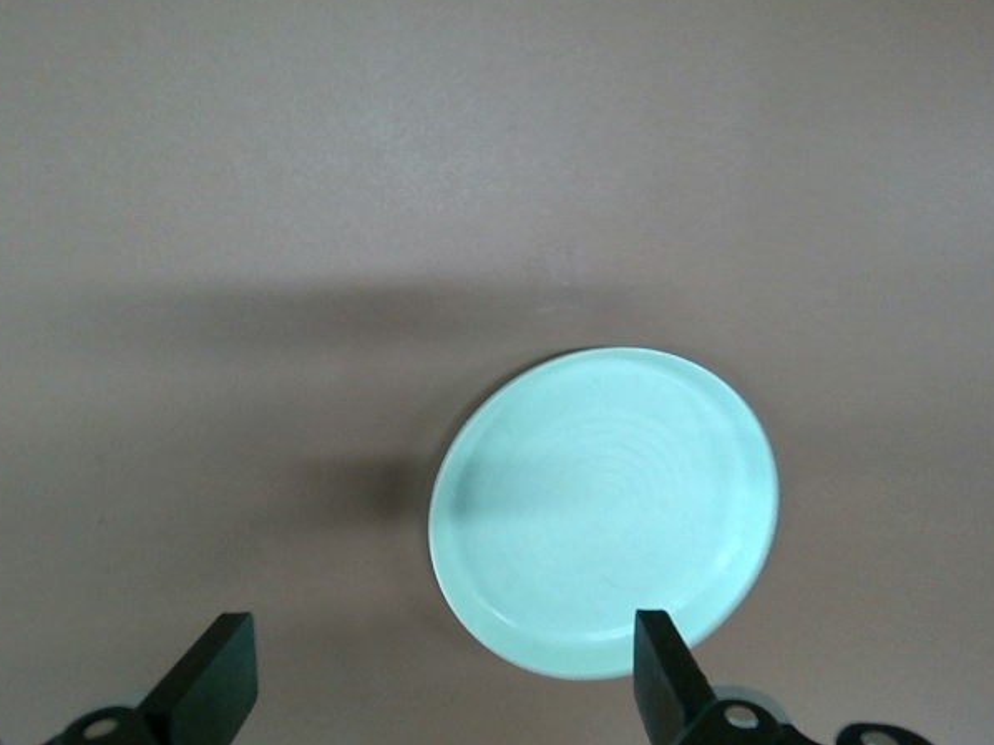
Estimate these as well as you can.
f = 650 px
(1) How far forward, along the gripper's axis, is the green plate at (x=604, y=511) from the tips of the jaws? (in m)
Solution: It's 0.183 metres.
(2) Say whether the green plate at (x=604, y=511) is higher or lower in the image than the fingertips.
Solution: In the image, the green plate at (x=604, y=511) appears higher than the fingertips.
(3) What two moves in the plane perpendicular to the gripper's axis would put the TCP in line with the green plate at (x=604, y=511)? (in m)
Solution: You'd move 0.075 metres to the right and 0.024 metres down.
